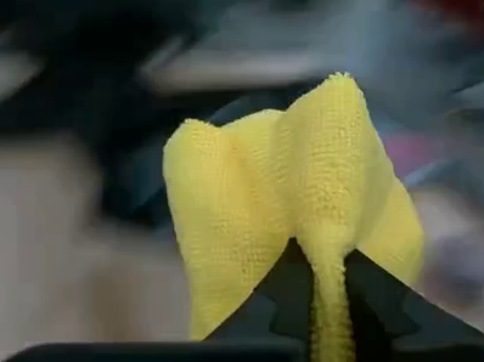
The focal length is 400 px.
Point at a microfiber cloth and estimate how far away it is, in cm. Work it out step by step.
Location: (281, 176)
Edges: (186, 267), (420, 228)
Apparent span = √((420 - 186)² + (267 - 228)²) = 237 px
Real span ≈ 6.5 cm
Depth = focal length × real span / apparent span = 400 × 6.5 / 237 = 11.0 cm
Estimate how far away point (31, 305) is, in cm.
29.6
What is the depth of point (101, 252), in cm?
35.4
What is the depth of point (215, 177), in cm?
10.5
